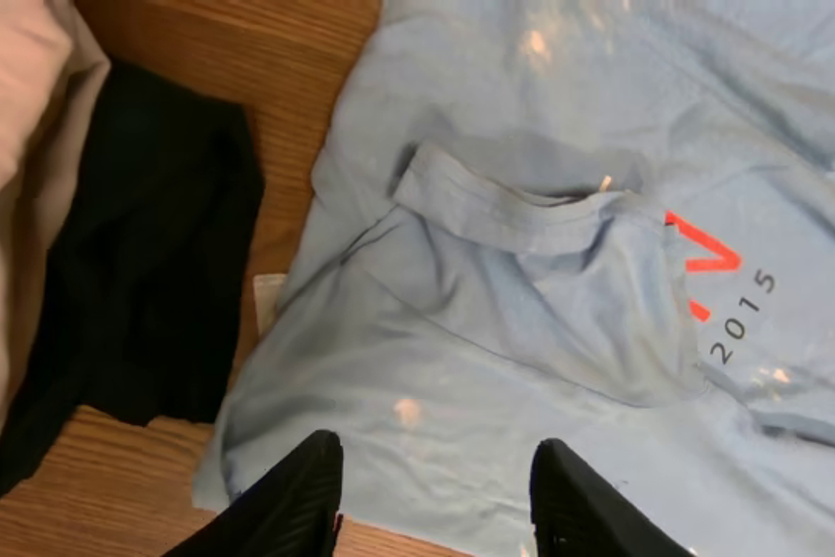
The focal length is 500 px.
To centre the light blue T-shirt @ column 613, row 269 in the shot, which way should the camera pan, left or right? Right.
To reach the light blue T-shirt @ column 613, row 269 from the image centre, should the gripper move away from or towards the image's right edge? Towards.
